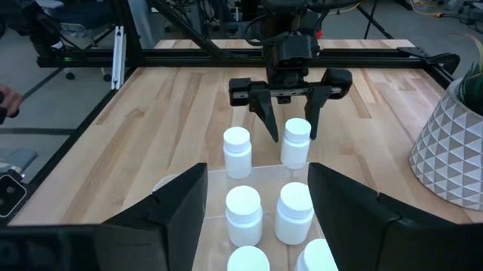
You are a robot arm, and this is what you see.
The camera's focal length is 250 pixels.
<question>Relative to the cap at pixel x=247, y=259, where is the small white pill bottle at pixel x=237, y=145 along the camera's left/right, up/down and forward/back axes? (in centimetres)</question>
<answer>1.0 centimetres to the left, 9.2 centimetres up, 11.5 centimetres forward</answer>
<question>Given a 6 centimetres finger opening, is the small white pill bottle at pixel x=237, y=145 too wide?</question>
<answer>No</answer>
